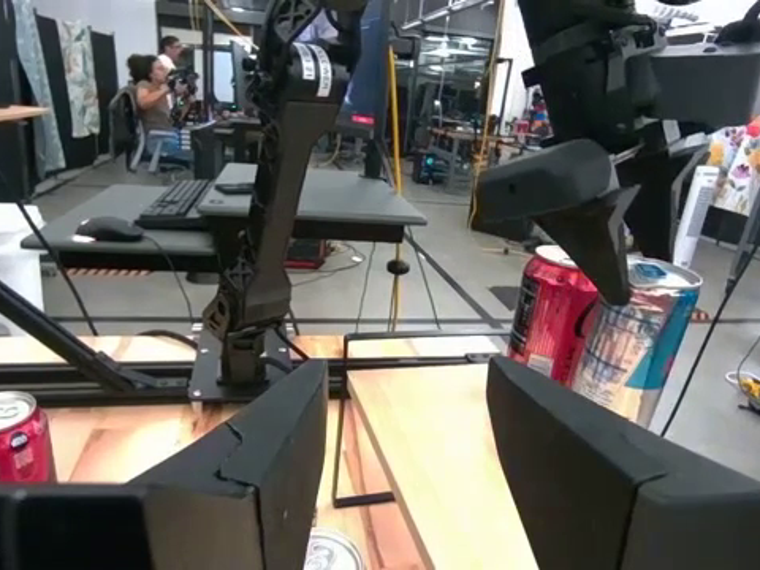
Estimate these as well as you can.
1. If the gripper moves 620 millimetres in the direction it points, is it still short of the red can at 553,314, or not?
No
2. Q: lateral offset of the red can at 553,314 from the end effector's fingertips.
Right: 128 millimetres
3. How much space is there between your fingertips and the slim blue-and-silver can at 634,344?
255 millimetres
